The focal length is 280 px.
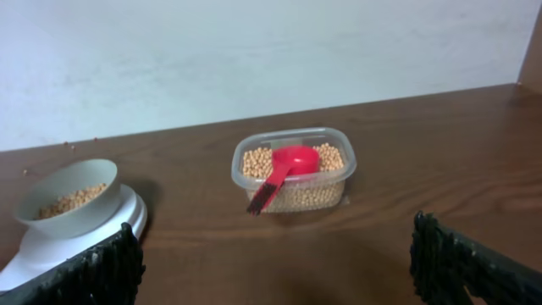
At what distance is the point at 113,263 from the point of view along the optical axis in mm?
82

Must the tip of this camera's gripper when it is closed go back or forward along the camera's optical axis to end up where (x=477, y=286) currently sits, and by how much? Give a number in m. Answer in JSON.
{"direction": "back", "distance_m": 0.034}

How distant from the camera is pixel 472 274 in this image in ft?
0.21

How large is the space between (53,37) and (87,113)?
161 mm

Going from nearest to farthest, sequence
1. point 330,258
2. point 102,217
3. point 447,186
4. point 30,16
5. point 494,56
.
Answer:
point 330,258 → point 102,217 → point 447,186 → point 30,16 → point 494,56

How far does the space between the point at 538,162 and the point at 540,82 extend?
28.2 cm

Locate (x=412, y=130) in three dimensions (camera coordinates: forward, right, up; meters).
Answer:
(0.505, 0.265, 0.037)

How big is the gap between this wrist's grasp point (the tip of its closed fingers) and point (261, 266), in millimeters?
239

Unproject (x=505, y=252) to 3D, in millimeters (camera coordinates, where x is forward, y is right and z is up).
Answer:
(286, 249, -107)

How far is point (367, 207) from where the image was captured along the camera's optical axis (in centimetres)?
36.5

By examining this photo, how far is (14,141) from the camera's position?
0.65m

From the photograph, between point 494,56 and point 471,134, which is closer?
point 471,134

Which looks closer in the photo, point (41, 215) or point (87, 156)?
point (41, 215)

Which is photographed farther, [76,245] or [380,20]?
[380,20]

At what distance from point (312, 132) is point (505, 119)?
0.38 meters

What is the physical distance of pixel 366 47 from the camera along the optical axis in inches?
22.14

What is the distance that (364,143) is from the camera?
1.612 feet

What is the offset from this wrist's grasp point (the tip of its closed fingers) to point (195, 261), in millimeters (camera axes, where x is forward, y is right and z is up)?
(236, -88, -98)

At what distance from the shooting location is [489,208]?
0.34 meters

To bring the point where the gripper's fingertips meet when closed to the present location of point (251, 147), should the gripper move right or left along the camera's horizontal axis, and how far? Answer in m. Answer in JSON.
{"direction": "left", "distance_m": 0.024}

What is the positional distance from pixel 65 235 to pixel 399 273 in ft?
1.24

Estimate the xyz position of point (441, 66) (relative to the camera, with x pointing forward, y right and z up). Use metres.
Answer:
(0.588, 0.374, 0.182)

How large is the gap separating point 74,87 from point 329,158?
560 mm

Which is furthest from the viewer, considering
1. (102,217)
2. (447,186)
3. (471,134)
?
(471,134)

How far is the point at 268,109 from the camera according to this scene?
629mm

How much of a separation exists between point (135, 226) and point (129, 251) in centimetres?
30.5

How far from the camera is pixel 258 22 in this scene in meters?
0.53
